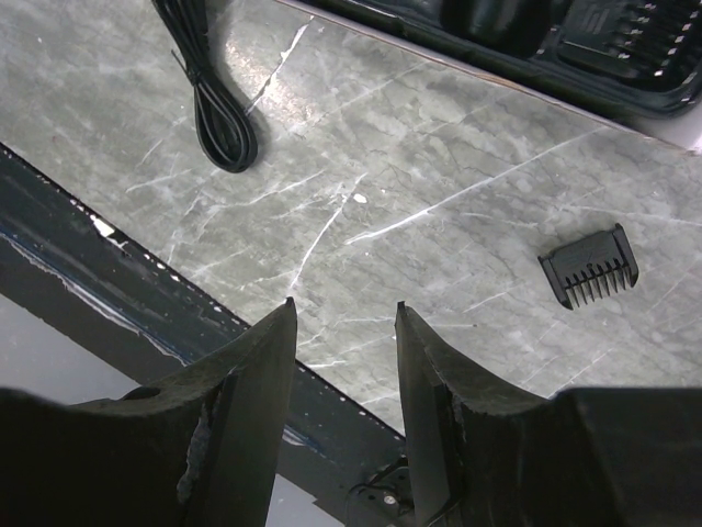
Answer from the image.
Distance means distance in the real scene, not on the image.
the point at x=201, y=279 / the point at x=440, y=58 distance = 8.8 inches
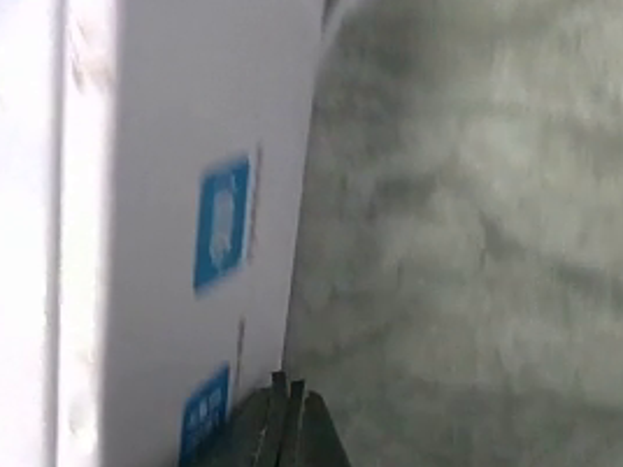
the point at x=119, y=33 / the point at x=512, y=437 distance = 3.6 inches
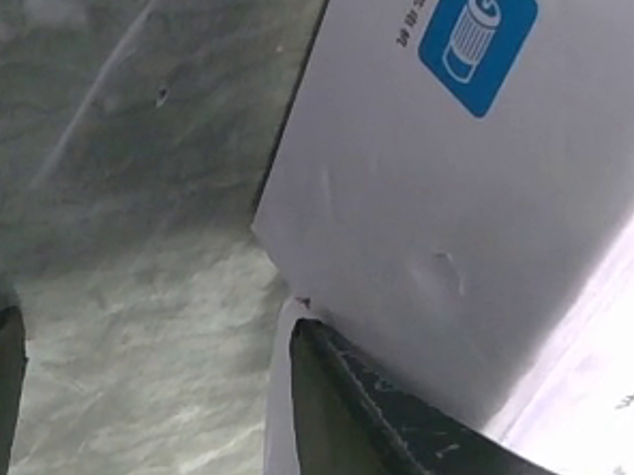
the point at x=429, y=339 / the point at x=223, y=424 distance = 3.8 inches
